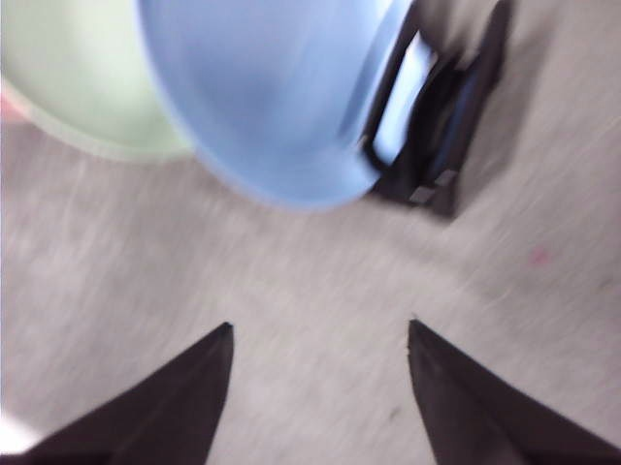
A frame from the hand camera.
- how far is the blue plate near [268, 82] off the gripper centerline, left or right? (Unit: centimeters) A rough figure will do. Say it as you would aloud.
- Left three centimetres.
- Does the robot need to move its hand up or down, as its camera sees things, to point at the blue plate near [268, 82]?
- Up.
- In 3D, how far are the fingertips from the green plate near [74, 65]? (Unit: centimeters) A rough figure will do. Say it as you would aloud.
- Twenty-seven centimetres.
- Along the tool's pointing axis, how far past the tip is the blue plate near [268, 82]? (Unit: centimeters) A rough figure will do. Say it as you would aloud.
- Seventeen centimetres.
